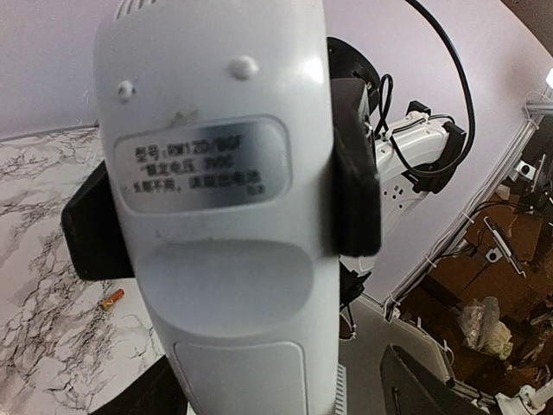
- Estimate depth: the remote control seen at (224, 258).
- ~55 millimeters.
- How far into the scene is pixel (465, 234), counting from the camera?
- ~695 millimeters.
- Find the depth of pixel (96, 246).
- ~54 millimeters.
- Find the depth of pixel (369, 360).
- ~545 millimeters.
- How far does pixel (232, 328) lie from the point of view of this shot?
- ~57 millimeters.
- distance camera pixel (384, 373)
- ~90 millimeters.
